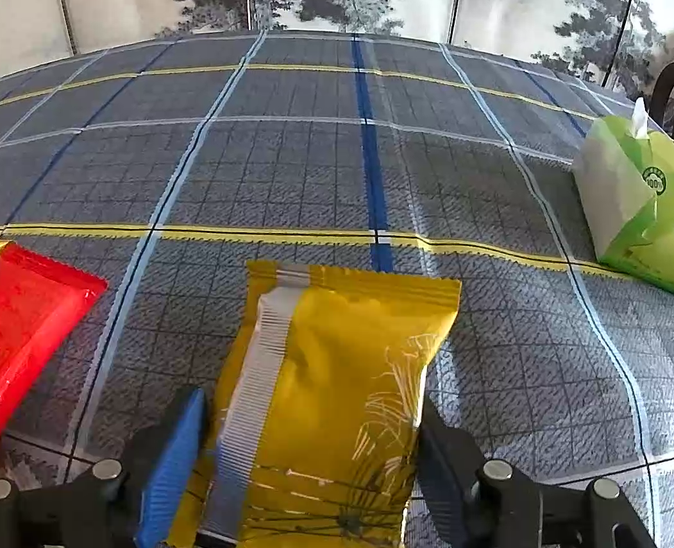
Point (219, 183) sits 0.195 m from the camera.
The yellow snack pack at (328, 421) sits 0.098 m from the camera.
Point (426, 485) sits 0.086 m from the camera.
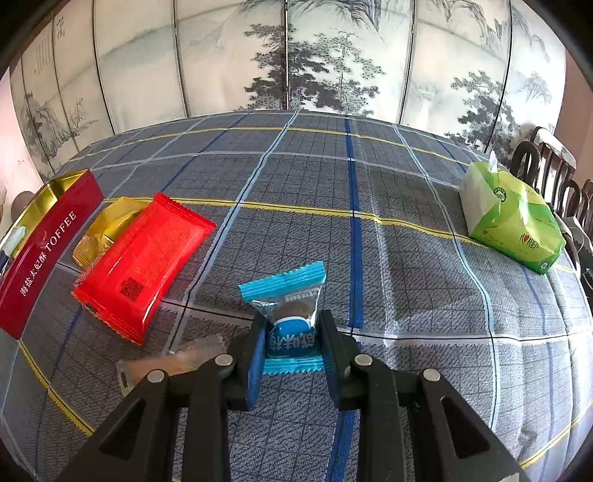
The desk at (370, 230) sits 0.177 m from the camera.
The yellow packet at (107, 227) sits 0.156 m from the camera.
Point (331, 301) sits 0.136 m from the camera.
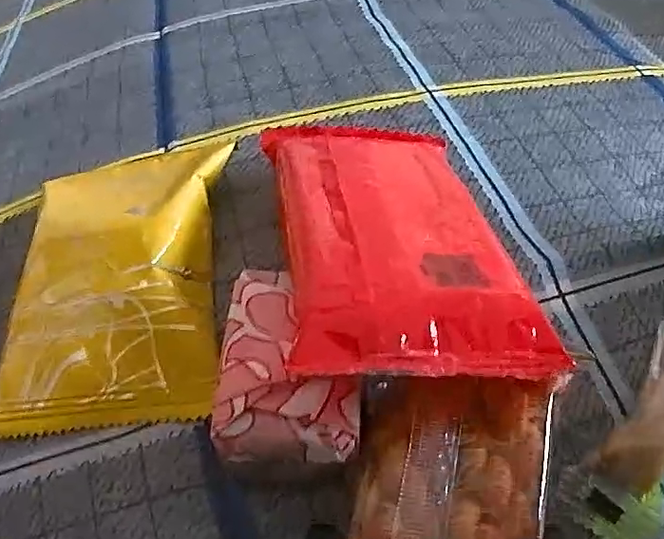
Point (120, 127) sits 0.230 m from the camera.
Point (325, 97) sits 0.227 m from the camera.
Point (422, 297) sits 0.123 m from the camera.
